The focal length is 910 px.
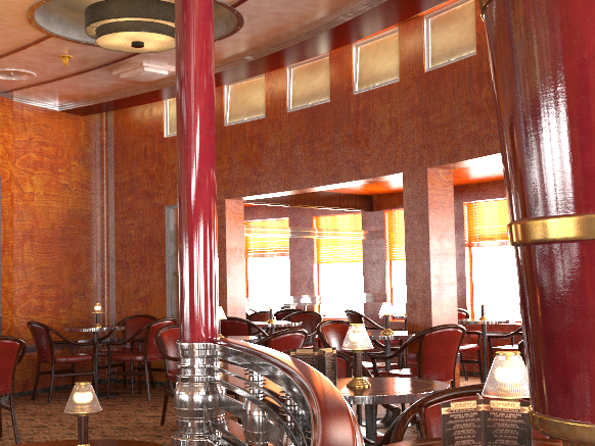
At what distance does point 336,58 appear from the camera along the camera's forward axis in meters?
8.48

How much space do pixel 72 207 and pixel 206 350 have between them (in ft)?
20.5

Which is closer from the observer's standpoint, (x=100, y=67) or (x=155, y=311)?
(x=100, y=67)

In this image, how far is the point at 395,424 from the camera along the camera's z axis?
9.65ft

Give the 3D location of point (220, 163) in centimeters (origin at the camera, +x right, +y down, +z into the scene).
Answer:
(-83, -64, 980)

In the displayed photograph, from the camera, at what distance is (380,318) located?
1167cm

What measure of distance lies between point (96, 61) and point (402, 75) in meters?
2.80

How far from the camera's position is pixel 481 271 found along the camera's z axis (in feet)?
35.1

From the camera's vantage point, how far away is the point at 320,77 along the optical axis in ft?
28.7

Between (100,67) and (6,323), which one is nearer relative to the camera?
(100,67)

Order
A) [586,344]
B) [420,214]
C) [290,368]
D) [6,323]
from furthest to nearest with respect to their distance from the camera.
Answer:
[6,323]
[420,214]
[290,368]
[586,344]

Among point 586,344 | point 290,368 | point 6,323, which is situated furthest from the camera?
point 6,323

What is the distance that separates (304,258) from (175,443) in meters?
6.29

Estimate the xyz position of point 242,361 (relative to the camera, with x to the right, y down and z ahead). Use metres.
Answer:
(-0.24, 0.61, 3.99)

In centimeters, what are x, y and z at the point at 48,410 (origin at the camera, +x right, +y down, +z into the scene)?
(-232, 175, 843)

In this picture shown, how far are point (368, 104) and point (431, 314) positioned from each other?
79.2 inches

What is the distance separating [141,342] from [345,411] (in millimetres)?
7976

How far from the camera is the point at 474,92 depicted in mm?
6882

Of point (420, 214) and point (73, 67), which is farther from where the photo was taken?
point (73, 67)

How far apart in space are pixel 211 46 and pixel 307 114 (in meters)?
4.09

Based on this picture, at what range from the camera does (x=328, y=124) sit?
337 inches

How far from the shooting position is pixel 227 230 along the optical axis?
972 cm

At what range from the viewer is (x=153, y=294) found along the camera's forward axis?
1043 cm
